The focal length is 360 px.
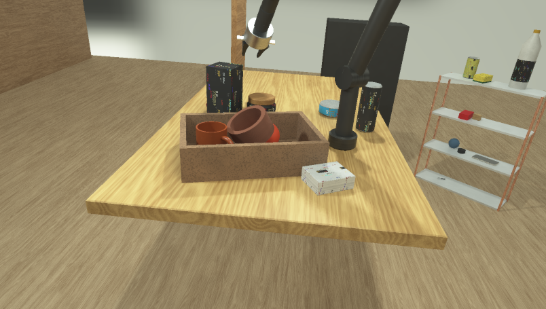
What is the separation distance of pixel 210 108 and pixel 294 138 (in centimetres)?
22.8

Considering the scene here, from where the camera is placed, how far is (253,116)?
2.731 feet

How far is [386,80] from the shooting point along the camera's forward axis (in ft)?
7.036

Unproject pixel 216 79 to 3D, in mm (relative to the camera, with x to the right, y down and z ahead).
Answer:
(-139, -182, 885)

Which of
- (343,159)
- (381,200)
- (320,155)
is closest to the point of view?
(381,200)

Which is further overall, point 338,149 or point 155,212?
point 338,149

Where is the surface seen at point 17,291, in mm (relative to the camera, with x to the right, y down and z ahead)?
(-1020, 544, 1443)

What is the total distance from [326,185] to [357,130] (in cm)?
38.1

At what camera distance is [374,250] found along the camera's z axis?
5.880 ft

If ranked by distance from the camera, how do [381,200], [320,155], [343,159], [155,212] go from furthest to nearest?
[343,159], [320,155], [381,200], [155,212]

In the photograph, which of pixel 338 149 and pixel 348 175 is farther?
pixel 338 149

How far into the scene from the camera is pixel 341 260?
1.711 m

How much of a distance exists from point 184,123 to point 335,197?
36.5 cm

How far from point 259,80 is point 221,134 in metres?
0.788

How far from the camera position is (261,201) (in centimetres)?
66.9

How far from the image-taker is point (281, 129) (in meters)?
0.917

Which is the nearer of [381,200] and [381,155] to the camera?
[381,200]

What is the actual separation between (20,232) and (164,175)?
58.14 inches

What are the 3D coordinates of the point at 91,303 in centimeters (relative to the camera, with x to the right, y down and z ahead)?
(-70.8, 58.0, 141.0)

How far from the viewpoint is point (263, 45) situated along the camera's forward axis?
108.6 cm

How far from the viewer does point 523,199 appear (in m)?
2.333

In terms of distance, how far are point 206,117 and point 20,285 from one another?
48.27 inches

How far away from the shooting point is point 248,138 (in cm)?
76.7
